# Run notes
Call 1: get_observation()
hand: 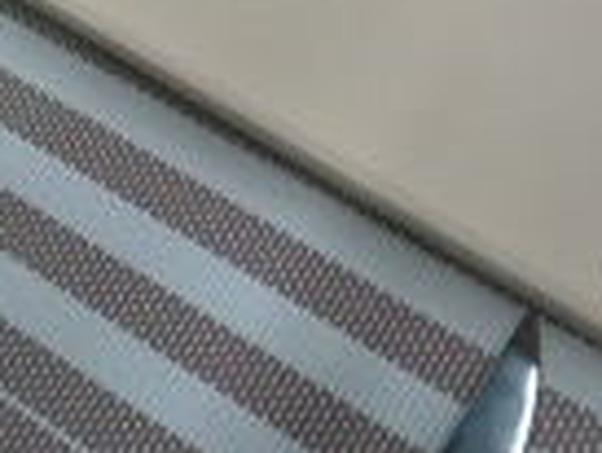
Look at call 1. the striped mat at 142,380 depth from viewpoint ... 18.4 cm.
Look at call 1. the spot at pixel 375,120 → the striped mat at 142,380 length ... 7.2 cm.
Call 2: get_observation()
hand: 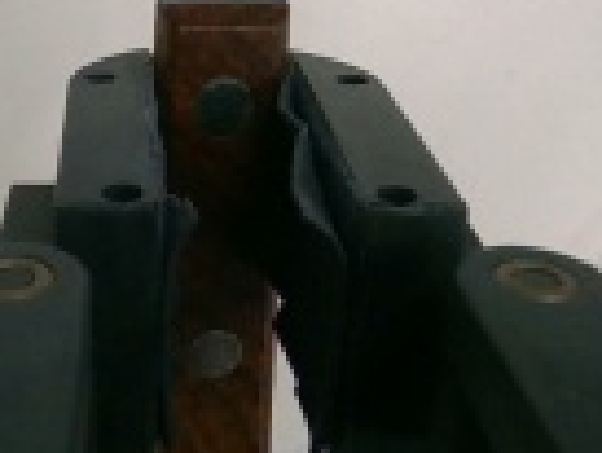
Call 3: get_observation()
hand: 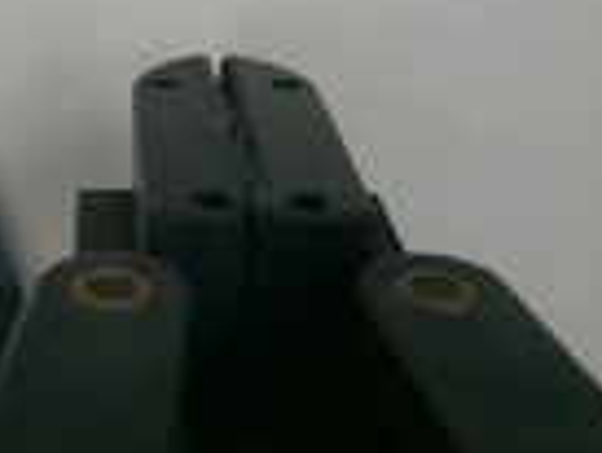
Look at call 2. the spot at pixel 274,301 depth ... 10.2 cm.
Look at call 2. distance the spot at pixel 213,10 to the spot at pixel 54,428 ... 5.0 cm.
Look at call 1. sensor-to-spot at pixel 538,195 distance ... 20.0 cm.
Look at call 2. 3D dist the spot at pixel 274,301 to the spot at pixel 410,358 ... 2.1 cm.
